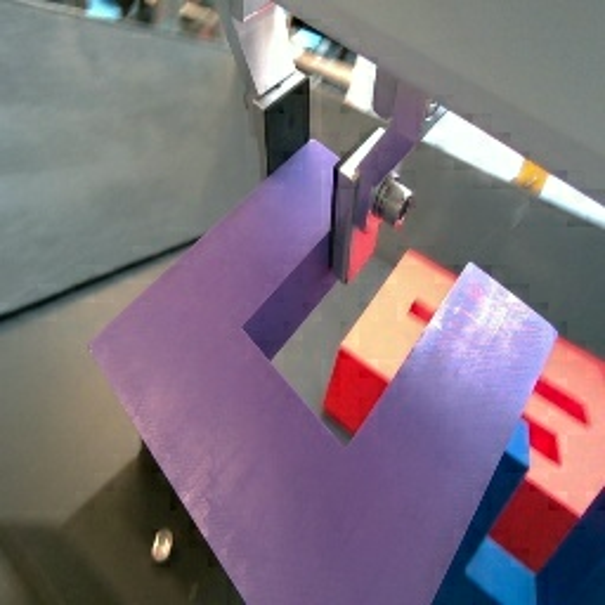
How far back from the lens is the spot at pixel (98, 206), in millimeters? -> 352
How far back from the lens is the spot at pixel (254, 391), in millimeters? -> 102
How far back from the lens is the spot at pixel (228, 353), in millimeters? -> 107
